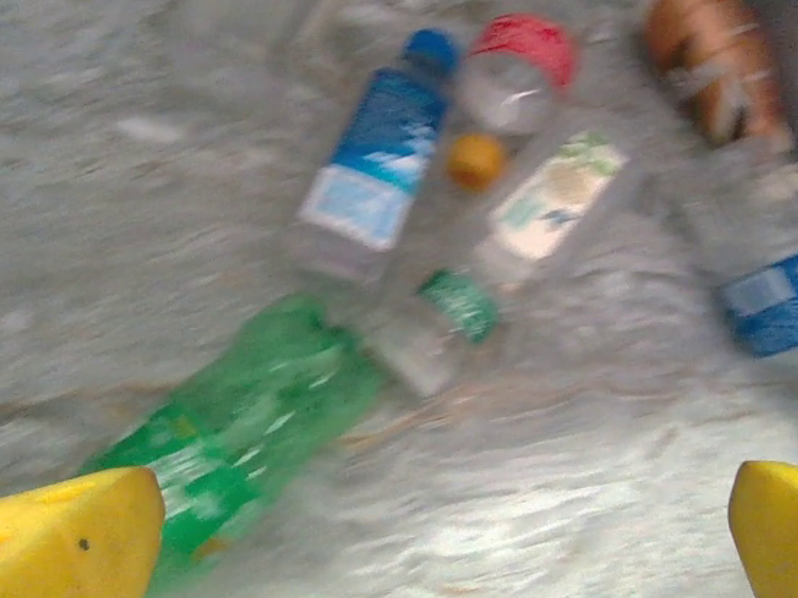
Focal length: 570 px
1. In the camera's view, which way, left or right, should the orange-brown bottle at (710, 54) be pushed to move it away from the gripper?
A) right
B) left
A
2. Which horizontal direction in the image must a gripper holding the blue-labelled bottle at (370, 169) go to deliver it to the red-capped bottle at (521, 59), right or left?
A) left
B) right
B
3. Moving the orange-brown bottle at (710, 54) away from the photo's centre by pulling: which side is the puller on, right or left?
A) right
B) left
A
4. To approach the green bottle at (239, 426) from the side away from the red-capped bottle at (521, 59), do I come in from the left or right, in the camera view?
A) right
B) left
B
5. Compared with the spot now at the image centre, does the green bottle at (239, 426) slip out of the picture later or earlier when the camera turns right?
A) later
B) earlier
B
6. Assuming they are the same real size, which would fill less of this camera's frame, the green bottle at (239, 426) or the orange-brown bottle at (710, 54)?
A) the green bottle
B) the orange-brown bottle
B
